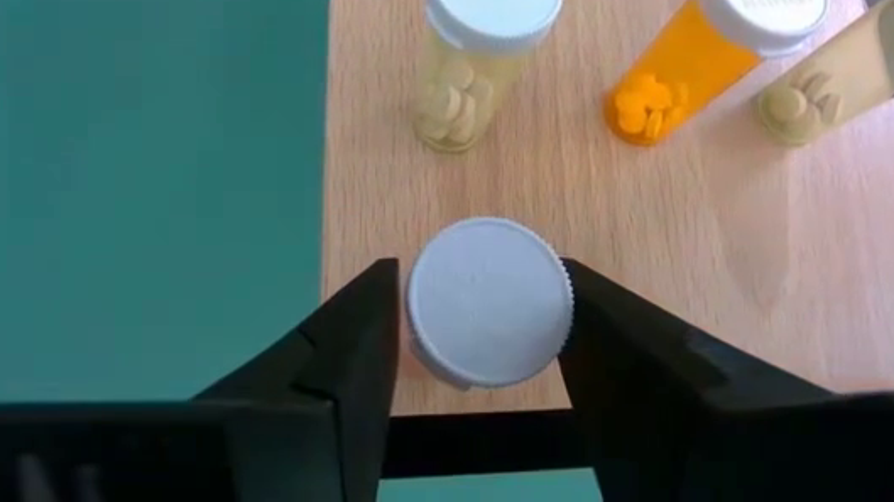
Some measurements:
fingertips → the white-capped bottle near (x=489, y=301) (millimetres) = 22
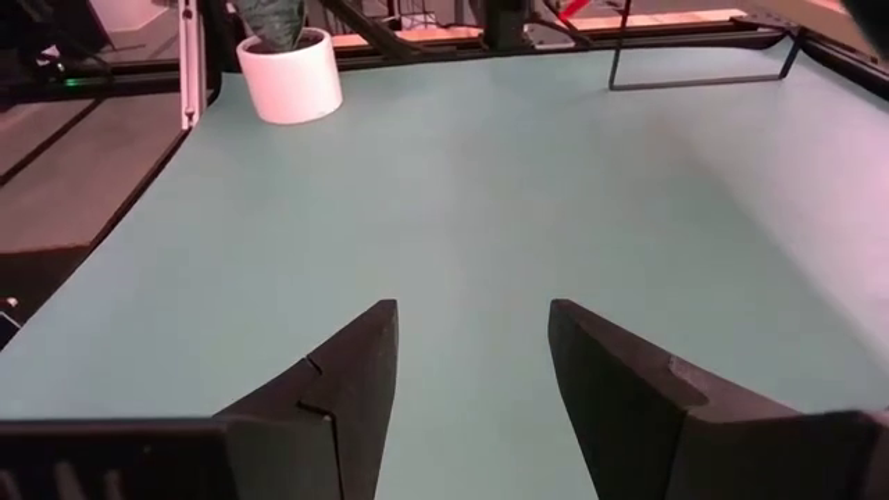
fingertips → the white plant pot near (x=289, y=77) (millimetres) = 430
